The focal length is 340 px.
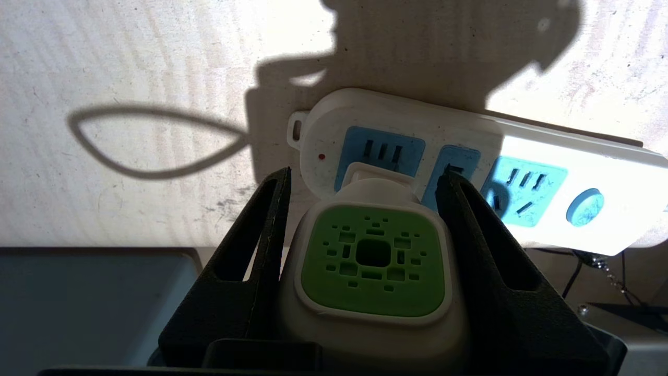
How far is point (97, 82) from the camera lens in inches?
6.64

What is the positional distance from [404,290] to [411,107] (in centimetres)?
9.8

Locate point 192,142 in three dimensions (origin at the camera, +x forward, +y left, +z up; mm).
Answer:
(185, 77, 27)

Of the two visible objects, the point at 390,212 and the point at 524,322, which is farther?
the point at 390,212

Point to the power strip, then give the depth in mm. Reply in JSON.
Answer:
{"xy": [527, 157], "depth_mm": 151}

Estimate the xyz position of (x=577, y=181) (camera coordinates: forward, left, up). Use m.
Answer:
(0.155, -0.112, 0.005)

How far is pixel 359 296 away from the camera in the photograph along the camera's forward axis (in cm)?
7.9

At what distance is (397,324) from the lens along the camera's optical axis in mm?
74

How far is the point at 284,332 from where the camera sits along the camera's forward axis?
77 mm

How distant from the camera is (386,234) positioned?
0.090m

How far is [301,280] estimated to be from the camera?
82 millimetres

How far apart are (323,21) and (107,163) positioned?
14.4 centimetres

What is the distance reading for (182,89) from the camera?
169mm

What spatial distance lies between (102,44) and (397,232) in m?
0.164

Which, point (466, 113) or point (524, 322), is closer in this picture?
point (524, 322)

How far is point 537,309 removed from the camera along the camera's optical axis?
70mm

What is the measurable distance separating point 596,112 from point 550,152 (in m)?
0.045

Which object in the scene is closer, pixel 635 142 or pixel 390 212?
pixel 390 212
